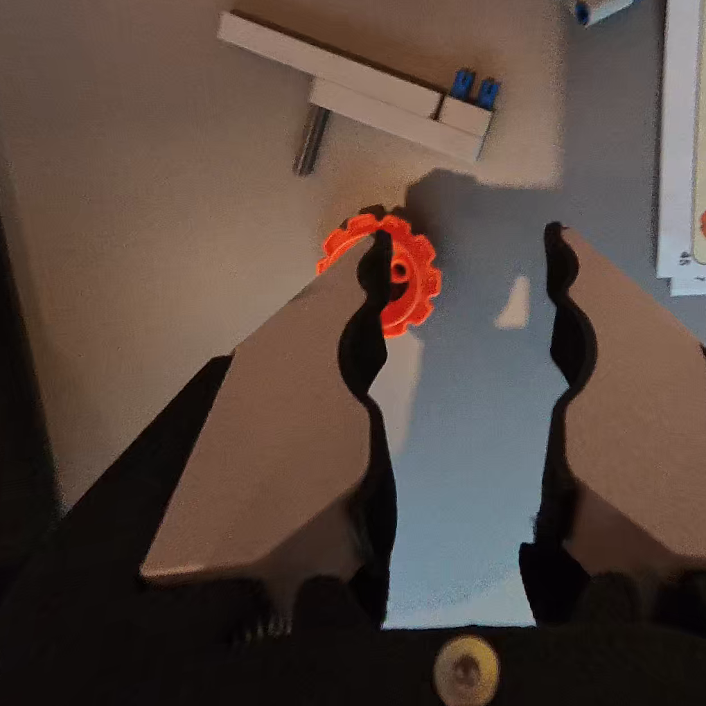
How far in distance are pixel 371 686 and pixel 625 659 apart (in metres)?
0.02

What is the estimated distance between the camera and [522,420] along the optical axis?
0.19m

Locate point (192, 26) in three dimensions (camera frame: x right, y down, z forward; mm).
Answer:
(-49, -104, 179)

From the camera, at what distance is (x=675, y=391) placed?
0.255 feet

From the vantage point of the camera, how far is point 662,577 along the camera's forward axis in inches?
2.38

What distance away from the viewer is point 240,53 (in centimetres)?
17.7

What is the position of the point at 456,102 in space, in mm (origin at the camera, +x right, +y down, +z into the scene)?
(31, -74, 154)

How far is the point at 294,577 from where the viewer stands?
0.07 m

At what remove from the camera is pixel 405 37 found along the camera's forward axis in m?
0.16

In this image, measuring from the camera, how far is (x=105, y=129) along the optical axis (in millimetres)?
201

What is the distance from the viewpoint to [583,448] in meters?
0.07

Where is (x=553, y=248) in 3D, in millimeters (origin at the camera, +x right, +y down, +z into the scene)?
(46, -24, 118)

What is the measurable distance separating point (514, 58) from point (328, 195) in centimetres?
7.3

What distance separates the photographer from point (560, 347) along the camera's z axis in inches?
4.11
